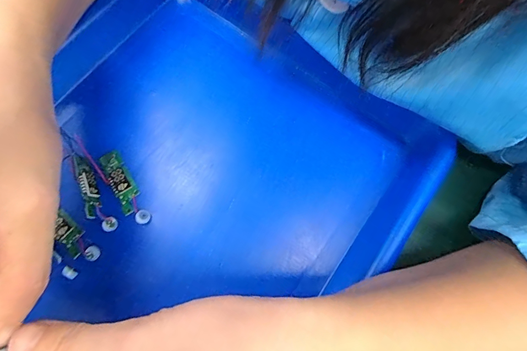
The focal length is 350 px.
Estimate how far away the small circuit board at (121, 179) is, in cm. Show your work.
Endpoints: (105, 154), (135, 212)
True span: about 4.1 cm
Span in the image = sqrt((135 - 105)^2 + (212 - 154)^2) = 65 px
Distance = focal length * true span / span in the image = 350 * 4.1 / 65 = 22.1 cm
